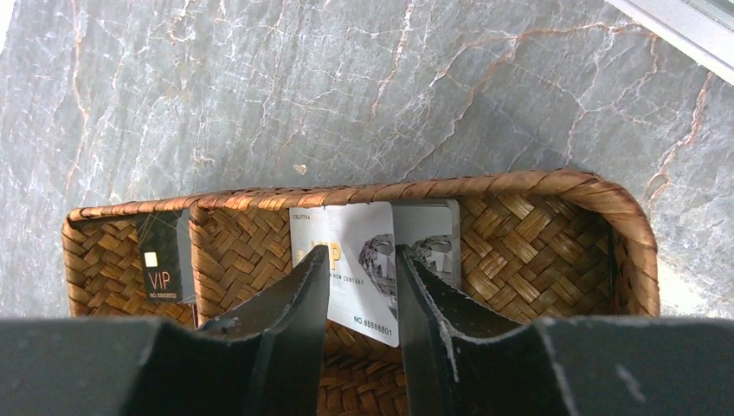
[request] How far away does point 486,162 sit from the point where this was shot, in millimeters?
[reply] 170 mm
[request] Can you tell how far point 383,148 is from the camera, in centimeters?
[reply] 19 cm
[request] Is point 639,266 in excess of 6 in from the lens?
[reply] no
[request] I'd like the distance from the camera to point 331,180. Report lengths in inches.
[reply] 8 in
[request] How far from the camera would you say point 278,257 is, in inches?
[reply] 8 in
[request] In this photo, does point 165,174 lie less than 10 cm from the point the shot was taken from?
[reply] no
